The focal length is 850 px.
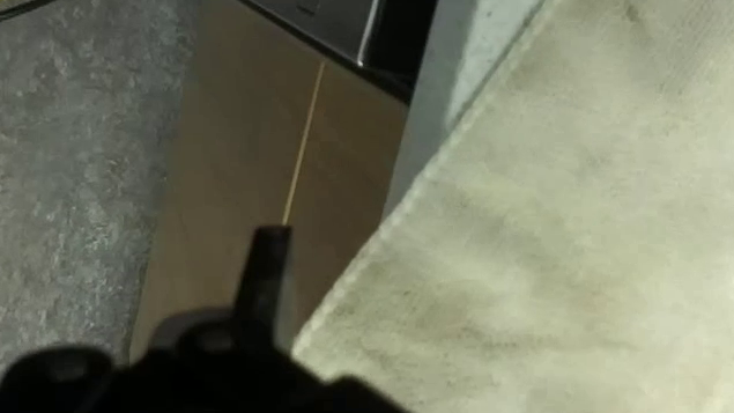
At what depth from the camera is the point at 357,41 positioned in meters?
0.283

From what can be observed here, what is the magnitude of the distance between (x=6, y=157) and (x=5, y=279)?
16.4 centimetres

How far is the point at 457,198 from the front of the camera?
226 millimetres

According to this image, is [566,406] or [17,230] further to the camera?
[17,230]

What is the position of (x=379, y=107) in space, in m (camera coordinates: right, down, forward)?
(0.005, -0.038, 0.317)

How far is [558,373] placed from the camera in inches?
9.89

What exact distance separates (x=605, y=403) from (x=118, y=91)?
92.3cm

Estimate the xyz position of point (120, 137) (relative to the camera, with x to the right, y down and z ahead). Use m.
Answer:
(-0.319, -0.091, 1.089)

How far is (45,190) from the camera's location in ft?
3.562

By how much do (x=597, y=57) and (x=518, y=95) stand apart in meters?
0.024

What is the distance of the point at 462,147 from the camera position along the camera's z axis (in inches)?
8.74

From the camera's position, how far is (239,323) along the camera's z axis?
124 millimetres

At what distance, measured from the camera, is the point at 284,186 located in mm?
444

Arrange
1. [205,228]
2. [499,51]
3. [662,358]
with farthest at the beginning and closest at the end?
[205,228]
[662,358]
[499,51]

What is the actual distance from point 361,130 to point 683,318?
13.9 cm

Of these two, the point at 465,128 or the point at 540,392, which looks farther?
the point at 540,392

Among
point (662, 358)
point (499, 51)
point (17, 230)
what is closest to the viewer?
point (499, 51)

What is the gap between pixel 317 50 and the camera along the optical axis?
0.436 meters

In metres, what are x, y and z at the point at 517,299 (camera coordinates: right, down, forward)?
(0.042, 0.025, 0.240)

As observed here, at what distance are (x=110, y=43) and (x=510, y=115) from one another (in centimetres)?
92.1

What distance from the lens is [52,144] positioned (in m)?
1.070

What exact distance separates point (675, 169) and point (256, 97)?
371 millimetres
